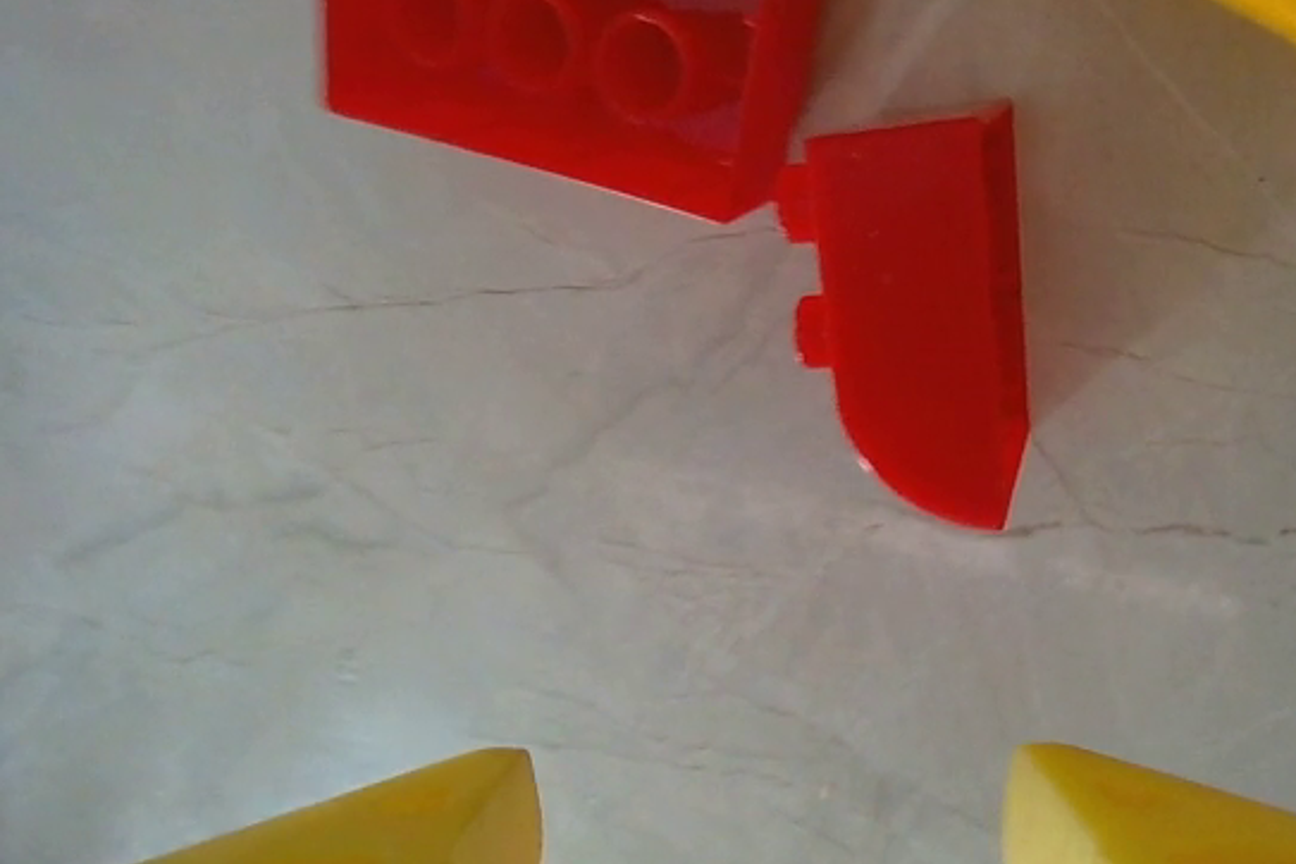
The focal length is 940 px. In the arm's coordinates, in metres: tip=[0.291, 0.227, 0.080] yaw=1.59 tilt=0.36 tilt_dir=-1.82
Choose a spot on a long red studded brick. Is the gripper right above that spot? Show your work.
Long red studded brick: pixel (562, 60)
Spot straight below the gripper: (906, 518)
Error right in the picture ~ -0.043 m
Error up in the picture ~ 0.070 m
Picture right, in the arm's axes = (cos(yaw), sin(yaw)) = (cos(1.59), sin(1.59)) = (-0.019, 1.000)
Picture up, in the arm's axes = (-sin(yaw), cos(yaw)) = (-1.000, -0.019)
Move = error right * picture right + error up * picture up = -0.043 * (-0.019, 1.000) + 0.070 * (-1.000, -0.019) = (-0.069, -0.044) m
Goal = tip + move = (0.291, 0.227) + (-0.069, -0.044) = (0.222, 0.183) m
Distance to move = sqrt((-0.069)**2 + (-0.044)**2) = 0.082 m
Lined up (within 0.02 m)? 0.082 >= 0.02, so no
